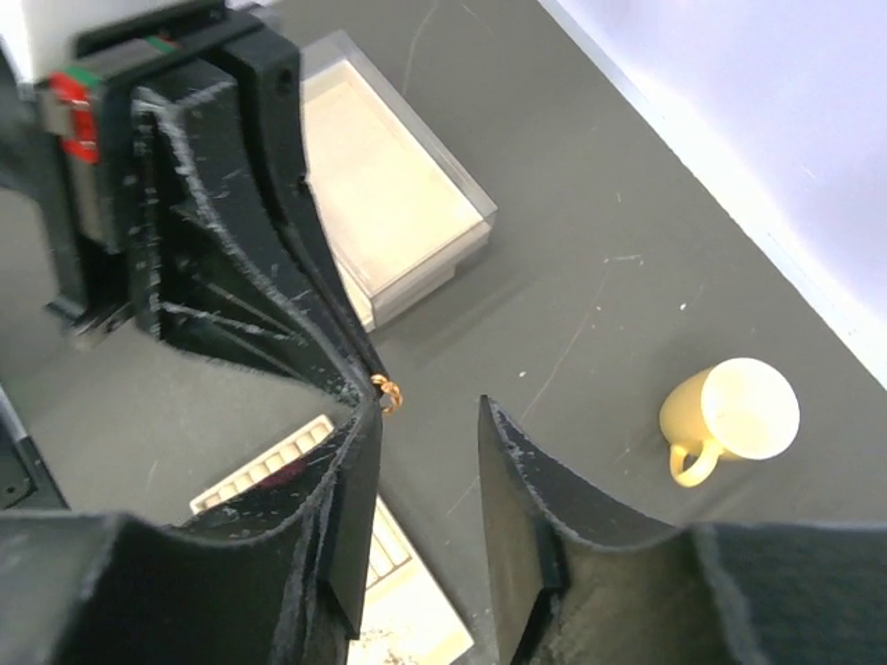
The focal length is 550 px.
In camera coordinates, the yellow mug seen at x=731, y=412 has a depth of 437mm.
The yellow mug seen at x=731, y=412 lies to the gripper's right.
